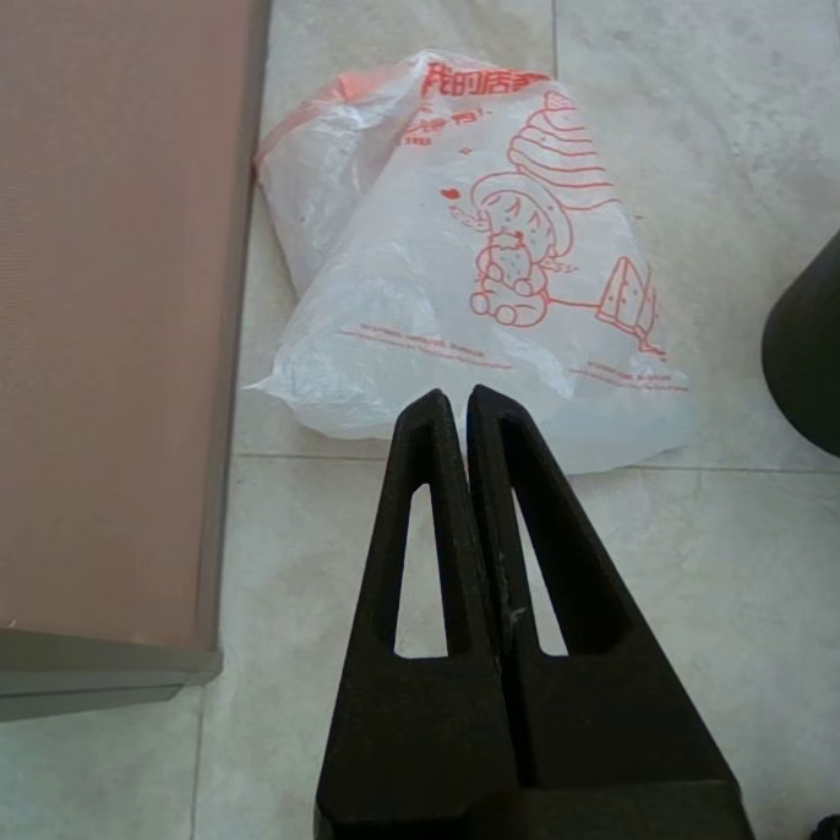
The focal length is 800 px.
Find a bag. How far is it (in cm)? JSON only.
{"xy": [468, 265], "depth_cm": 62.1}
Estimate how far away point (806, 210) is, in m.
0.812
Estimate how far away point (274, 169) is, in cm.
71.4
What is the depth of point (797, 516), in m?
0.704
